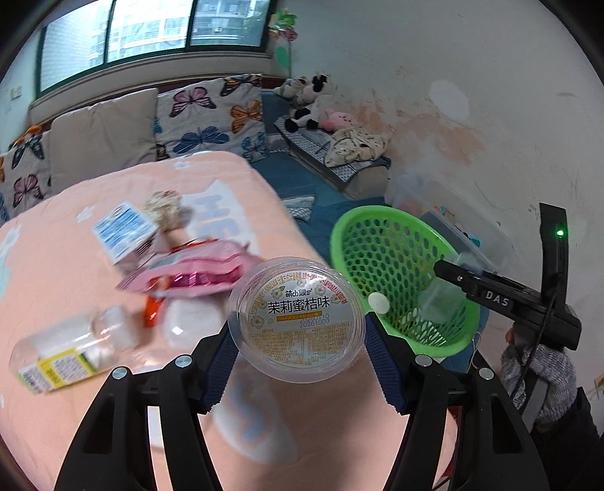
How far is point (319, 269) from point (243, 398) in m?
0.134

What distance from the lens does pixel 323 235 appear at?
0.776 meters

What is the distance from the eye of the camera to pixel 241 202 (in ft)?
1.138

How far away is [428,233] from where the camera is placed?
0.391 metres

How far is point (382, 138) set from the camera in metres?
0.945

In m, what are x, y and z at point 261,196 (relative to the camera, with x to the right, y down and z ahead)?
(-0.064, -0.097, 0.365)

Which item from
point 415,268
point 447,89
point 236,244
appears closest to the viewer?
point 236,244

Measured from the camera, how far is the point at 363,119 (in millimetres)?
1019

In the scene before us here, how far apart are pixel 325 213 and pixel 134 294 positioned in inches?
29.63

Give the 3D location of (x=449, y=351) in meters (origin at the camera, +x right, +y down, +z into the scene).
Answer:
(0.178, 0.113, 0.221)

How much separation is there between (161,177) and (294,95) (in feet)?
3.591

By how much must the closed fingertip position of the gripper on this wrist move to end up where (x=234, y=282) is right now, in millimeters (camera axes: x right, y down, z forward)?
(-52, -15, 44)

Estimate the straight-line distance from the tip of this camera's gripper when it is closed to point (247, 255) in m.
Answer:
0.079

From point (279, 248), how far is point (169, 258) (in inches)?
5.67

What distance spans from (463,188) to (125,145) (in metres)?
1.426

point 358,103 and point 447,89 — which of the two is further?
point 358,103

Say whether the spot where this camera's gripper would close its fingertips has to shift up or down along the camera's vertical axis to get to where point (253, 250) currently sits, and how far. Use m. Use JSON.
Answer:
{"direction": "up", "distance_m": 0.042}

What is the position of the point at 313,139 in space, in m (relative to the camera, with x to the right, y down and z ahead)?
(0.062, -0.600, 1.078)

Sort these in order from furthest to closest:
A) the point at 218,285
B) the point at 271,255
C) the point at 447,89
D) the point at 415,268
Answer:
the point at 447,89 → the point at 415,268 → the point at 271,255 → the point at 218,285

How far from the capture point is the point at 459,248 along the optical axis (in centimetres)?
55.0

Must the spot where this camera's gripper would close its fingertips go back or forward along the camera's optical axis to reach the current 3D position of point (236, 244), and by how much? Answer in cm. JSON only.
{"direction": "forward", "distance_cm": 6.3}

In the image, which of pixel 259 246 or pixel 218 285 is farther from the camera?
pixel 259 246

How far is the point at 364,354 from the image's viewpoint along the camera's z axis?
210 millimetres

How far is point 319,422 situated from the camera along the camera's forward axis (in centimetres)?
16.1

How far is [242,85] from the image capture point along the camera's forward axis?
894mm

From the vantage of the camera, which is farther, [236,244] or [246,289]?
[236,244]

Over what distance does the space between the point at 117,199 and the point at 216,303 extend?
293mm
